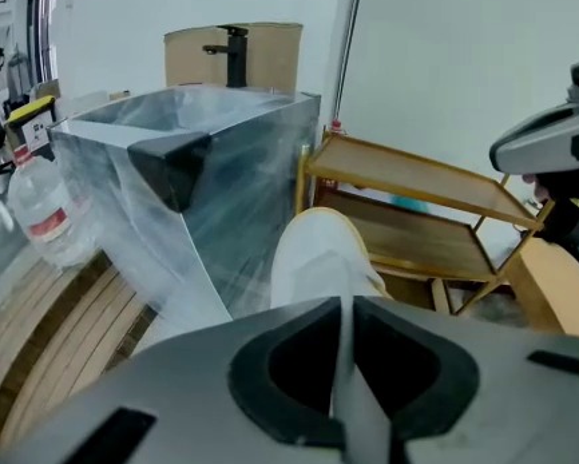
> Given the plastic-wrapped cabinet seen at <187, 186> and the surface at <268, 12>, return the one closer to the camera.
the plastic-wrapped cabinet seen at <187, 186>
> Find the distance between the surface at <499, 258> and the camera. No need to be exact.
75 cm
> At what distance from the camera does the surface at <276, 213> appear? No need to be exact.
47 cm
